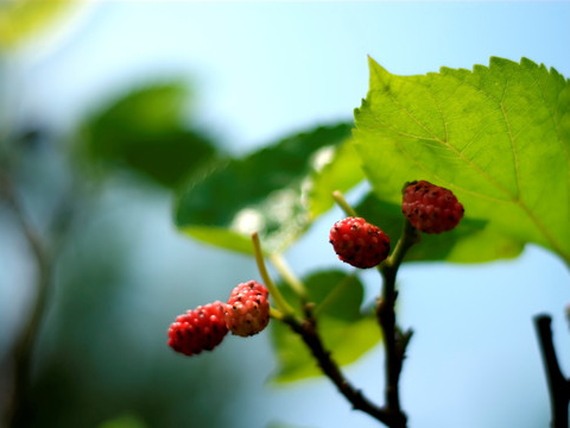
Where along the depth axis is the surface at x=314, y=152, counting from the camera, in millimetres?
~295 mm
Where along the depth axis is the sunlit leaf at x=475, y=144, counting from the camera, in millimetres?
~203 mm
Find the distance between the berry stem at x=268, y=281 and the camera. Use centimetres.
~22.1 cm
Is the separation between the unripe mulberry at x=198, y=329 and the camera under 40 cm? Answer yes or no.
Yes
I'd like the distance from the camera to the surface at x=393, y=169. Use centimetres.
~21.1 cm
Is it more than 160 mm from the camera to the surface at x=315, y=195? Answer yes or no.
Yes
